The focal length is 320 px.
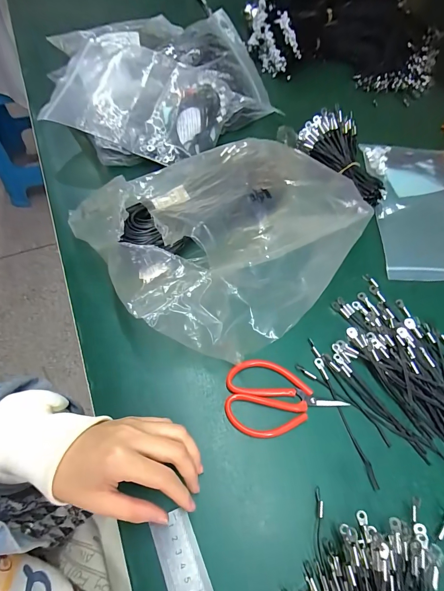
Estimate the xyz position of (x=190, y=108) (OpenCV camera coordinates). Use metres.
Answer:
(-0.045, -0.251, 0.480)

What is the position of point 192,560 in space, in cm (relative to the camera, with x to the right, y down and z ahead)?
(-2.3, 21.3, 22.3)

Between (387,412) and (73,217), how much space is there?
392 millimetres

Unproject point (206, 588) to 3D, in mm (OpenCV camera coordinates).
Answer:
(-12, 227, 214)

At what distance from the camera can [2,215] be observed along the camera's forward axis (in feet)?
4.424

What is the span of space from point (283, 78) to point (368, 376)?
1.763 feet

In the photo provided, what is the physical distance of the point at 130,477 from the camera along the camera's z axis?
205mm

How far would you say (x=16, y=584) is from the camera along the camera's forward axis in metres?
0.193

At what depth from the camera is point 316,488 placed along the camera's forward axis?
258 mm

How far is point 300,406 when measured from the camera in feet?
0.960

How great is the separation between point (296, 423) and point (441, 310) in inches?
8.44

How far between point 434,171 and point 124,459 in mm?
530

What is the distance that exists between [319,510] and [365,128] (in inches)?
23.92

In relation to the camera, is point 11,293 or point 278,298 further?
point 11,293

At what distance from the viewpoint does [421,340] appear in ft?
1.106

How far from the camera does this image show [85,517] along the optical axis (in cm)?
33.0

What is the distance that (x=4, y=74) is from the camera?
101.4cm

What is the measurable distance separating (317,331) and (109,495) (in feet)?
0.818

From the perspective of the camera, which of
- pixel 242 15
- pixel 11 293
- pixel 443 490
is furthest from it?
pixel 11 293

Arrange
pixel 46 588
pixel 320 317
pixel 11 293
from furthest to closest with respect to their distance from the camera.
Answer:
1. pixel 11 293
2. pixel 320 317
3. pixel 46 588

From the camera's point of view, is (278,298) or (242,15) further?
(242,15)

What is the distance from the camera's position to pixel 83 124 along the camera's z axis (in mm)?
432

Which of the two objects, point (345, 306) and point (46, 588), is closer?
point (46, 588)
